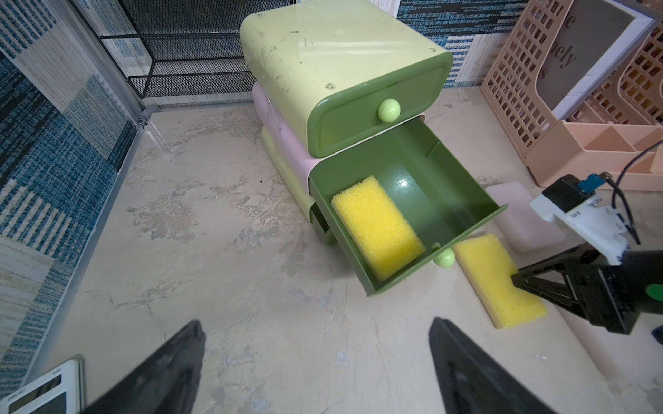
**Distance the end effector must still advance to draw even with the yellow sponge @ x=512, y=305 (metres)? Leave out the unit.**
0.154

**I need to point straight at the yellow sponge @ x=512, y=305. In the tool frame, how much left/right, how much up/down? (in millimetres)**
255 to the right; 167 down

